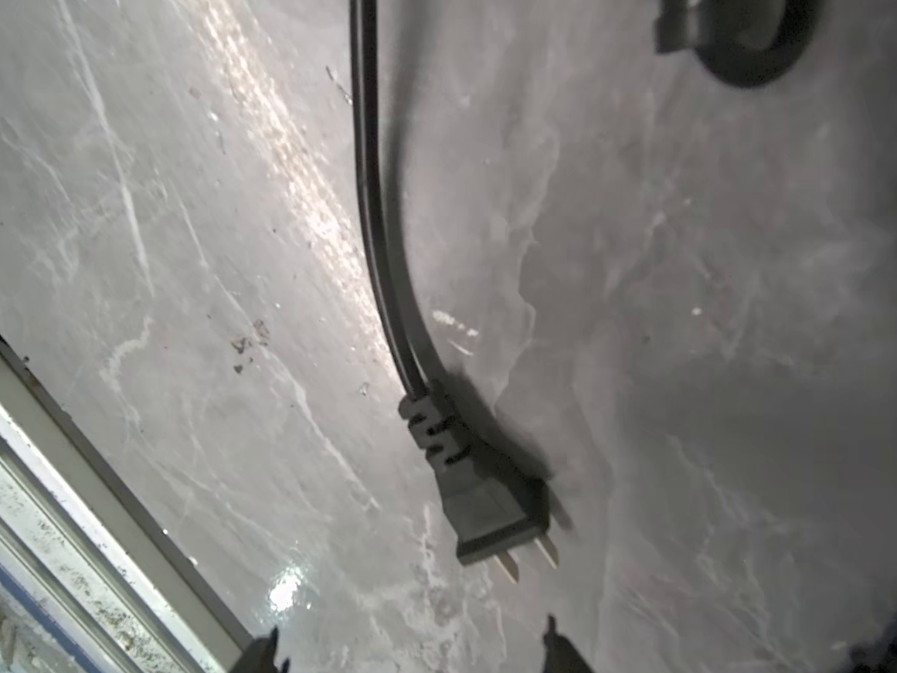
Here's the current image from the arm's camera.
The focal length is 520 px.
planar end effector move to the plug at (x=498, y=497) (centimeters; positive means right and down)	(2.6, -0.4)
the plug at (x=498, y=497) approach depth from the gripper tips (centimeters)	4.0
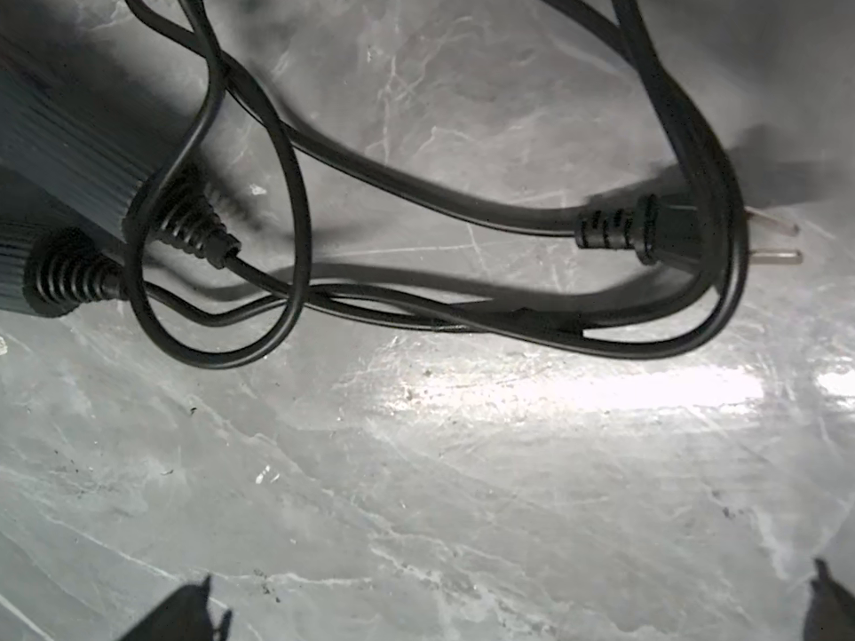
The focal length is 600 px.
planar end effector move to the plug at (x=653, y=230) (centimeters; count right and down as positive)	(4.3, -2.5)
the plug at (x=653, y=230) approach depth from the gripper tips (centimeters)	9.1
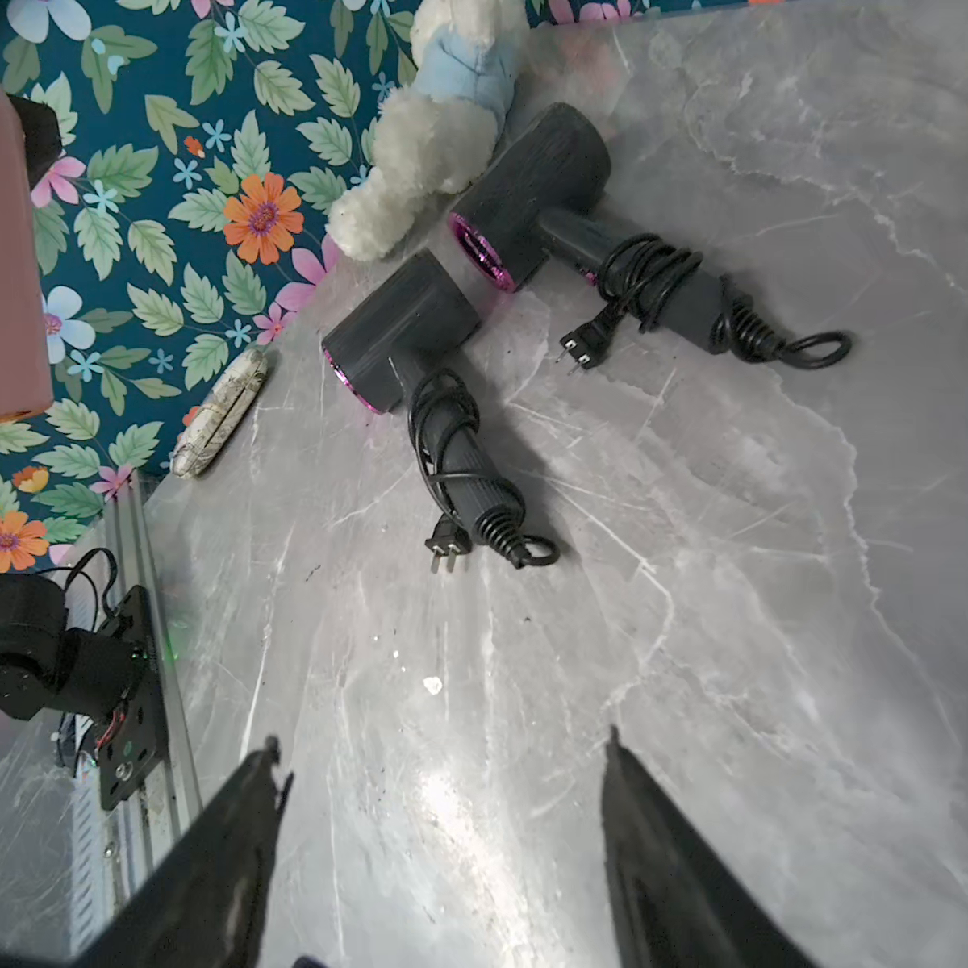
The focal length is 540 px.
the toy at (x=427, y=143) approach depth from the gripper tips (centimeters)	42.6
